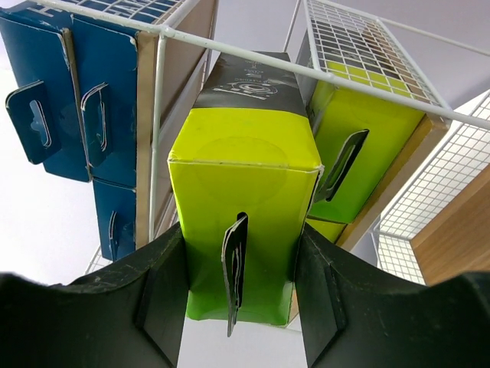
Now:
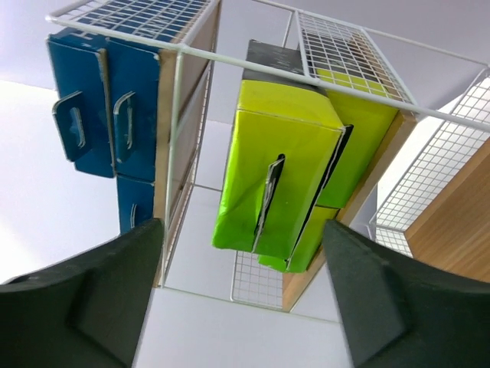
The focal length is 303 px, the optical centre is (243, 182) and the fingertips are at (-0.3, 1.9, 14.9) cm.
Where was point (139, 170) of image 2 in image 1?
[118, 174]
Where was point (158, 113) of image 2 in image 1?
[137, 109]
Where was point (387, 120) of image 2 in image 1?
[410, 125]
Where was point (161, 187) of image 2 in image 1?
[144, 194]
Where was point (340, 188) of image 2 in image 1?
[348, 203]
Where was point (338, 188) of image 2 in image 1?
[345, 203]
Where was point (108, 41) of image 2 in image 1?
[73, 19]
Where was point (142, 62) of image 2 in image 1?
[115, 47]
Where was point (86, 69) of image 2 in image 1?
[47, 53]
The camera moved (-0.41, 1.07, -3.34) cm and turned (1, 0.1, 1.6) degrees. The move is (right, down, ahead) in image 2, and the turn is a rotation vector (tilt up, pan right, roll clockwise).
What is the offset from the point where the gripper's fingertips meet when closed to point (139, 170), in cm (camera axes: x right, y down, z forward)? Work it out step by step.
In image 1: (118, 174)
Lens distortion: small
Without the rotation = (118, 174) rotated by (-1, -0.1, -1.6) degrees = (117, 183)
Shift in x = 117 − 139 = -22 px
Pixels from centre = 117 − 243 = -126 px
Depth = (focal length × move right − pixels from centre × move ahead) ÷ shift = (303 × (-0.41) − (-126) × (-3.34)) ÷ (-22) = (-124.23 − 420.84) ÷ (-22) = -545.07 ÷ (-22) = 24.8 cm
Right of the camera = (x − centre x) × depth ÷ focal length = (139 − 243) × 24.8 ÷ 303 = -8.5 cm
Down from the camera = (y − centre y) × depth ÷ focal length = (170 − 182) × 24.8 ÷ 303 = -1.0 cm
From the fingertips = (right, down, depth) − fingertips = (-8.5, -1.0, 24.8) − (-0.3, 1.9, 14.9) = (-8.2, -2.9, 9.9) cm
Between the fingers? no
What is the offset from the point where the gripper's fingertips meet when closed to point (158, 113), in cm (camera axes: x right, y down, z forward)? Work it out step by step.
In image 1: (137, 109)
Lens distortion: small
Without the rotation = (137, 109) rotated by (-1, -0.1, -1.6) degrees = (135, 118)
Shift in x = 135 − 158 = -23 px
Pixels from centre = 135 − 243 = -108 px
Depth = (focal length × move right − pixels from centre × move ahead) ÷ shift = (303 × (-0.41) − (-108) × (-3.34)) ÷ (-23) = (-124.23 − 360.72) ÷ (-23) = -484.95 ÷ (-23) = 21.1 cm
Right of the camera = (x − centre x) × depth ÷ focal length = (158 − 243) × 21.1 ÷ 303 = -5.9 cm
Down from the camera = (y − centre y) × depth ÷ focal length = (113 − 182) × 21.1 ÷ 303 = -4.8 cm
From the fingertips = (right, down, depth) − fingertips = (-5.9, -4.8, 21.1) − (-0.3, 1.9, 14.9) = (-5.6, -6.7, 6.2) cm
Between the fingers? no
